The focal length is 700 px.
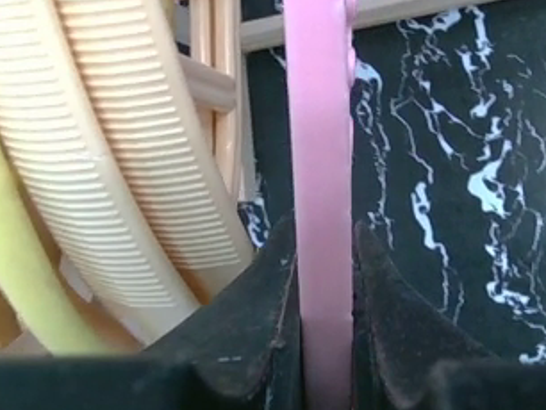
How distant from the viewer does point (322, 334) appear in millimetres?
100

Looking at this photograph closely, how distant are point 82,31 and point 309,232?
0.168 feet

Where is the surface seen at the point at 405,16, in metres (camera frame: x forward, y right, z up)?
(0.529, 0.104, 0.146)

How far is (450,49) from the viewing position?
1.760 feet

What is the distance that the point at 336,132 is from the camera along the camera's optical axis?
0.089 m

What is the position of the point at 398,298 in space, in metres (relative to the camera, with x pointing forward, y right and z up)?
(0.096, 0.017, -0.013)

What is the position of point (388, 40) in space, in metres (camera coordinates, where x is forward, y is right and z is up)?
(0.558, 0.094, 0.135)

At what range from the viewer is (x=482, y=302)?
20.79 inches

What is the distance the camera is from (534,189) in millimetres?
510

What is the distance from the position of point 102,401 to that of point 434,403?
0.016 meters

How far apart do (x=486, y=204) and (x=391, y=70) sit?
131 mm

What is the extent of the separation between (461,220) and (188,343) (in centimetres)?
47.7

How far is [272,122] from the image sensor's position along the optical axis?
60.2 centimetres

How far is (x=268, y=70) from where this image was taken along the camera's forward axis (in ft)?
1.981

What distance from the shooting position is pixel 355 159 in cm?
57.0

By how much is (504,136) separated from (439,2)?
0.113 meters

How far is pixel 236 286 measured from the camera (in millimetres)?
103
